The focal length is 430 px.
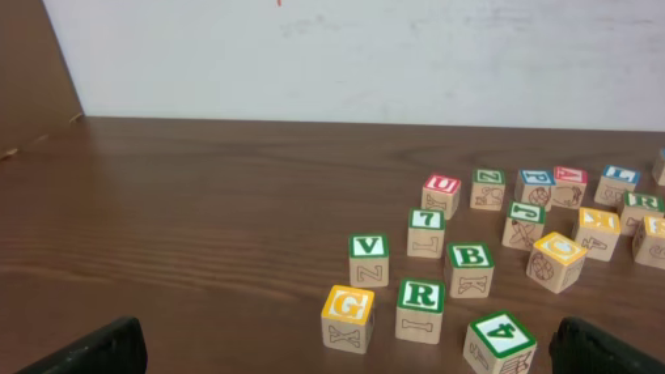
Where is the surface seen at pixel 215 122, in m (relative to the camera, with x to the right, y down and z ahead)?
(-0.178, -0.099, 0.654)

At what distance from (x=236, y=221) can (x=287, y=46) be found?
0.29m

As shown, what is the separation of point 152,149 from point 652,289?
574 mm

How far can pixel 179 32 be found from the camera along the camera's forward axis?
24.15 inches

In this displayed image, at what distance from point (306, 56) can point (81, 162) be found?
33.1 cm

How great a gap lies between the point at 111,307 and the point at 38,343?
5.0 cm

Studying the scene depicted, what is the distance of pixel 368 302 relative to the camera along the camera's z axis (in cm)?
28.3

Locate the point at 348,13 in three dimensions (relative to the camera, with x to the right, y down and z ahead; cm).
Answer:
(2.2, -22.7, 55.7)

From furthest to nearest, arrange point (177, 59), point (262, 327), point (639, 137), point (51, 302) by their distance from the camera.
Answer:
point (177, 59), point (639, 137), point (51, 302), point (262, 327)

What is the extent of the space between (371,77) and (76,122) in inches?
18.89

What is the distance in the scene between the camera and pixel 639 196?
37.0 cm

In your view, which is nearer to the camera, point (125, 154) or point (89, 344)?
point (89, 344)

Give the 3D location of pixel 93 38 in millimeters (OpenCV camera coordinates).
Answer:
(-357, -222, 644)

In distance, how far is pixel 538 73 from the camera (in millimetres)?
549

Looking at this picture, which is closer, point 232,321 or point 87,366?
point 87,366

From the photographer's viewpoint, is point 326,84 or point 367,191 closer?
point 367,191

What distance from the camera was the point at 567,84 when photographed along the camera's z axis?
549 mm

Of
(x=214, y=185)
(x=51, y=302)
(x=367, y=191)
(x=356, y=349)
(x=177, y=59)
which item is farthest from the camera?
(x=177, y=59)

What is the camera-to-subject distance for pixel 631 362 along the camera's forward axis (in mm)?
69

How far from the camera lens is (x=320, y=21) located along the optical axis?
0.57m

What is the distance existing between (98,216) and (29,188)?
0.13m

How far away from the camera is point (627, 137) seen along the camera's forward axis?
1.771 ft

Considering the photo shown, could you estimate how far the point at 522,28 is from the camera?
52.5 cm
